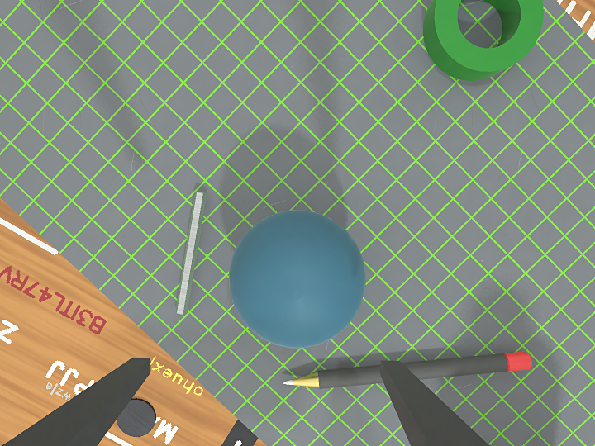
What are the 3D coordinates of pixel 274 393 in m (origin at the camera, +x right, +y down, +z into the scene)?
(-0.013, 0.100, 0.248)

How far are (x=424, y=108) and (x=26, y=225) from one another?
0.234m

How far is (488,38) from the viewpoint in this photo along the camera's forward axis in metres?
0.232

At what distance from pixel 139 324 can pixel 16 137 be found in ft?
0.408

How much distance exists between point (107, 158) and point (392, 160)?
159 millimetres

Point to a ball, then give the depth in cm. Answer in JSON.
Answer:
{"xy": [297, 278], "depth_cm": 17.5}

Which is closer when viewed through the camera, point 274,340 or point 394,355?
point 274,340

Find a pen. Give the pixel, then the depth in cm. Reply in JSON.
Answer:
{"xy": [419, 369], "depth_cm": 23.8}

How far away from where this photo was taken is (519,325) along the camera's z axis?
0.807 ft

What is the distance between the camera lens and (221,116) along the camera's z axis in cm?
23.4

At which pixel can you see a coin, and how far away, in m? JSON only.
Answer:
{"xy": [137, 418], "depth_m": 0.250}

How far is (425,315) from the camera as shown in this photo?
245 millimetres

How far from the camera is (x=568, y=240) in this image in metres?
0.242

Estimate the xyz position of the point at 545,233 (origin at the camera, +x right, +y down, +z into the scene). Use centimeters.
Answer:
(14.1, 0.6, 24.1)

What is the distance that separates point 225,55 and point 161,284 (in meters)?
0.133

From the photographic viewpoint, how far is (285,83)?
233mm

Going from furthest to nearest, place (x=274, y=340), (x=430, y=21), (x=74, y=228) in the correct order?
(x=74, y=228), (x=430, y=21), (x=274, y=340)

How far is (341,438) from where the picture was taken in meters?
0.251

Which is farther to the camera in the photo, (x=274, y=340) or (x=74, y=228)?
(x=74, y=228)

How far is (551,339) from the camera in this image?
0.247m
